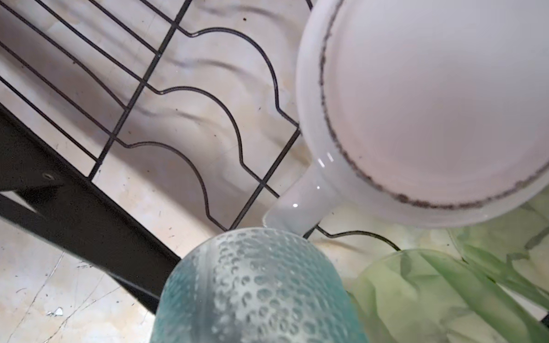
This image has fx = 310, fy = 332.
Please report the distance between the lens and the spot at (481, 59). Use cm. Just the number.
9.3
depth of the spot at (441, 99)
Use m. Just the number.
0.095
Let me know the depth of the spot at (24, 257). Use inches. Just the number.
8.8
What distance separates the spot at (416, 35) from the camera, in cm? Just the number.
9.5
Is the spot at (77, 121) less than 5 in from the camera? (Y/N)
N
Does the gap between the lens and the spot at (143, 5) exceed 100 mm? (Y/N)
Y
